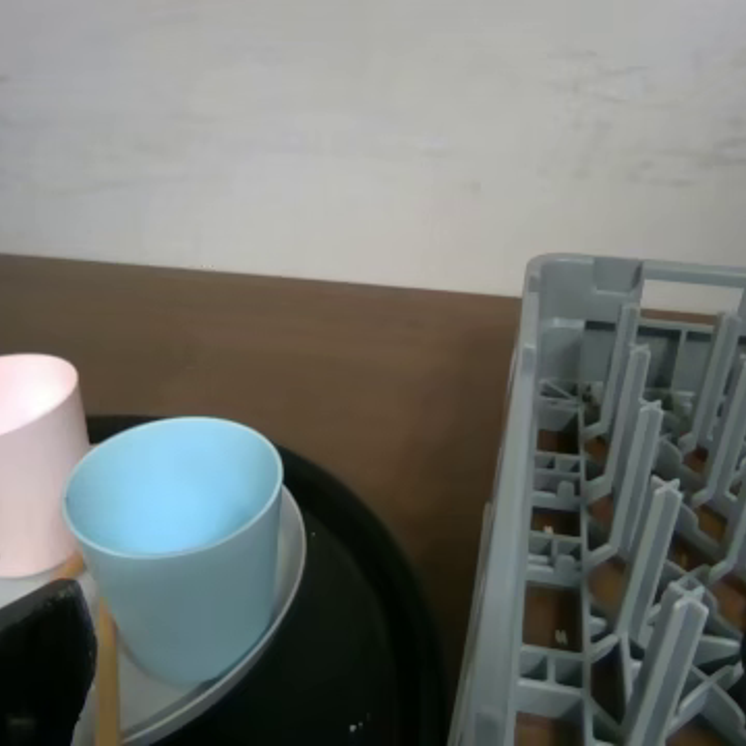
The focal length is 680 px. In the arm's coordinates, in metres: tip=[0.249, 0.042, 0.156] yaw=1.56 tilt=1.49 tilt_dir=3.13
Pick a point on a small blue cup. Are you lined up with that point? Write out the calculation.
Small blue cup: pixel (173, 494)
Where the gripper would land if lowered vertically: below the picture
Error right in the picture ~ -0.098 m
Error up in the picture ~ 0.151 m
Picture right, in the arm's axes = (cos(yaw), sin(yaw)) = (cos(1.56), sin(1.56)) = (0.011, 1.000)
Picture up, in the arm's axes = (-sin(yaw), cos(yaw)) = (-1.000, 0.011)
Move = error right * picture right + error up * picture up = -0.098 * (0.011, 1.000) + 0.151 * (-1.000, 0.011) = (-0.152, -0.096) m
New position = tip + move = (0.249, 0.042) + (-0.152, -0.096) = (0.097, -0.054) m
Distance to move = sqrt((-0.152)**2 + (-0.096)**2) = 0.180 m
Lined up (within 0.02 m)? 0.180 >= 0.02, so no
